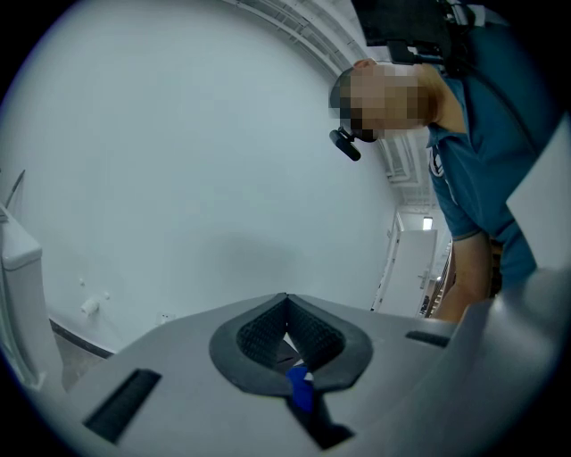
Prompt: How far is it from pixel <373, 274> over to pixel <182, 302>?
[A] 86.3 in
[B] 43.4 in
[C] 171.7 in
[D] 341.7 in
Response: A

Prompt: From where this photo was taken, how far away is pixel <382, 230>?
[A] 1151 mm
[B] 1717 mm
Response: B

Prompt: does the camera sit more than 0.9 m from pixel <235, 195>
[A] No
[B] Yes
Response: A

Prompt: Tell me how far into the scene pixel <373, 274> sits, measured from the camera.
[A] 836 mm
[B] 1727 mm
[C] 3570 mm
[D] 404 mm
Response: B

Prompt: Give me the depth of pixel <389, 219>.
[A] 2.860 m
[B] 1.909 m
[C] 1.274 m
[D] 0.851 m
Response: B

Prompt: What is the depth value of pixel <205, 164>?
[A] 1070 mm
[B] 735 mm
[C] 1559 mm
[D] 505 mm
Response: D

